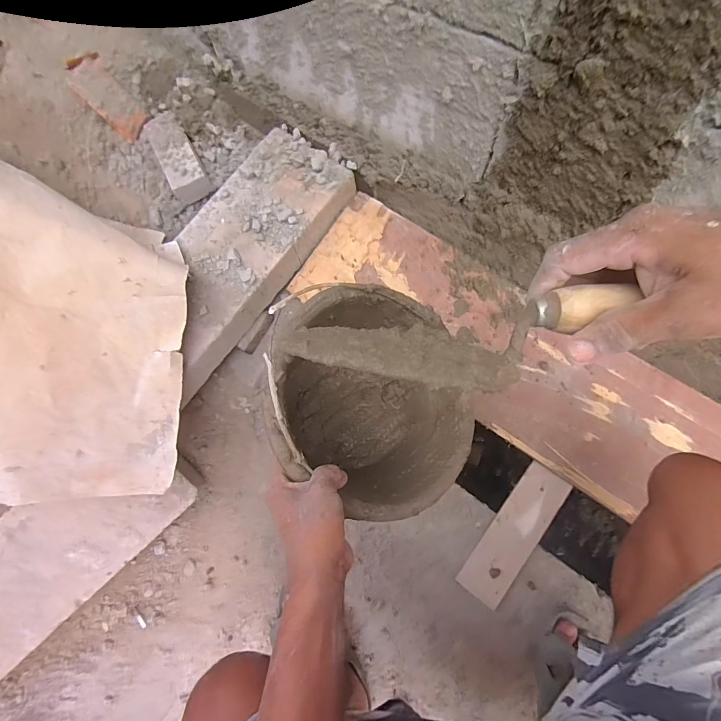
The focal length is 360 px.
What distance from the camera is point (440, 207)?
0.645m

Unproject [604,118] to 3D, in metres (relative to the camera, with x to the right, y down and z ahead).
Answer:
(0.269, -0.268, 0.402)

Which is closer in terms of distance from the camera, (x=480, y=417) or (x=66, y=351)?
(x=66, y=351)

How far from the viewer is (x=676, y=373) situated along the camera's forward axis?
24.22 inches

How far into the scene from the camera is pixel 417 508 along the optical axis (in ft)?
1.263

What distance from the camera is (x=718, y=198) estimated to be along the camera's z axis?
0.403 meters

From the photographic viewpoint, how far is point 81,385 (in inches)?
20.58

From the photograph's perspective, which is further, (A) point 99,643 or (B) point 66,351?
(A) point 99,643

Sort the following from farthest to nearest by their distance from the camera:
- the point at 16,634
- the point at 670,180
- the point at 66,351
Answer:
the point at 16,634
the point at 66,351
the point at 670,180

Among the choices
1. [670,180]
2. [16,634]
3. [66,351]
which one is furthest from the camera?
[16,634]

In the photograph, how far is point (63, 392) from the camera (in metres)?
0.513

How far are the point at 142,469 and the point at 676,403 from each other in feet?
2.823

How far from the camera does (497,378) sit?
0.189m

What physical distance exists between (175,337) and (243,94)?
1.667ft

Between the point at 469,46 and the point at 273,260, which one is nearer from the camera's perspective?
the point at 469,46

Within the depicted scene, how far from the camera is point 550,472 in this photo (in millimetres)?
634

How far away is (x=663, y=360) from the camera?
0.618 metres

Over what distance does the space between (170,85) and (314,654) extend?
102.4cm

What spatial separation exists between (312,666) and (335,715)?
0.038 m

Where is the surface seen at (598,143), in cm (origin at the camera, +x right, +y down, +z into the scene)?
(27.7, -25.2, 42.4)

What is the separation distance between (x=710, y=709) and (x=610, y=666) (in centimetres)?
8.2

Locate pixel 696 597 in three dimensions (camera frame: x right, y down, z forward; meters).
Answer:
(0.358, 0.253, 0.389)

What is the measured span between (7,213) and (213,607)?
0.728 metres
